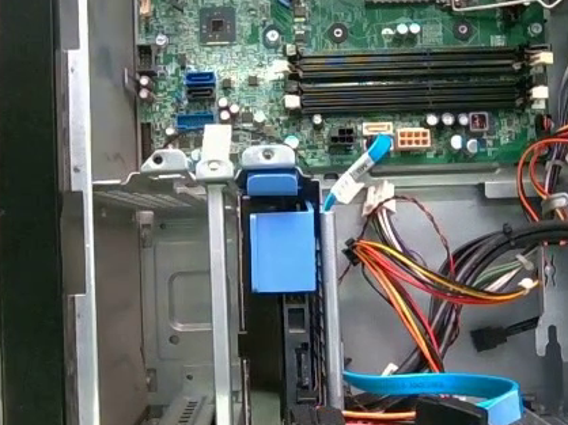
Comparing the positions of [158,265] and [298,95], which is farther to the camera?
[158,265]

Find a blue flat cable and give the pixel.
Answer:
(445,383)

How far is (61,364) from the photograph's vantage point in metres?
0.16

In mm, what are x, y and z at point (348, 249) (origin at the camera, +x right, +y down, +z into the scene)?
(37, 21, 307)

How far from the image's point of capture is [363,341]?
0.33 metres

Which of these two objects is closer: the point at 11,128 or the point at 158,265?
the point at 11,128

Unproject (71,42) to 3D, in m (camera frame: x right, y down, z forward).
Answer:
(-0.067, -0.054, 0.170)

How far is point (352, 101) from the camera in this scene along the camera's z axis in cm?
31.7

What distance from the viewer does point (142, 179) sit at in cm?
18.8

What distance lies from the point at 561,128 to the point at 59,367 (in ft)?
0.91

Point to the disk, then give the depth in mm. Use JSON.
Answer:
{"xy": [295, 341], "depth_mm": 181}

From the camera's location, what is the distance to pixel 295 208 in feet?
0.61

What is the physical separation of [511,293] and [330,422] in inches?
6.30

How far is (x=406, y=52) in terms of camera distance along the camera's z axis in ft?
1.04

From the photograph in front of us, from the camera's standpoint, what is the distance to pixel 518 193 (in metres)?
0.31

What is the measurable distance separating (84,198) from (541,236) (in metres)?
0.22

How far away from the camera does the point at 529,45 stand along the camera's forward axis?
31.2cm

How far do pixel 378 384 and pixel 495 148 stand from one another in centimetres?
17.4

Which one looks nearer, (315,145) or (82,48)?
(82,48)
